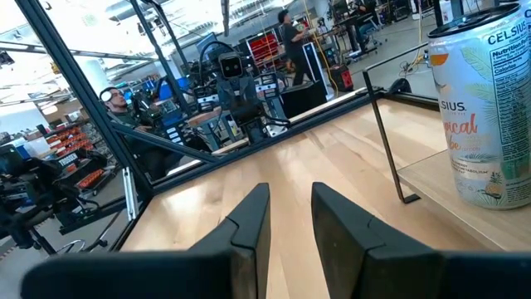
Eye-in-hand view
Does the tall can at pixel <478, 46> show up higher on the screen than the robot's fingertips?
yes
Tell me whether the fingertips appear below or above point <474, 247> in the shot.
above
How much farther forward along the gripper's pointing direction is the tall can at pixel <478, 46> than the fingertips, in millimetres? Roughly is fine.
99
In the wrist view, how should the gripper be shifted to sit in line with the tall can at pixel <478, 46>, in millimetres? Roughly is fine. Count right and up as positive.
133, 58
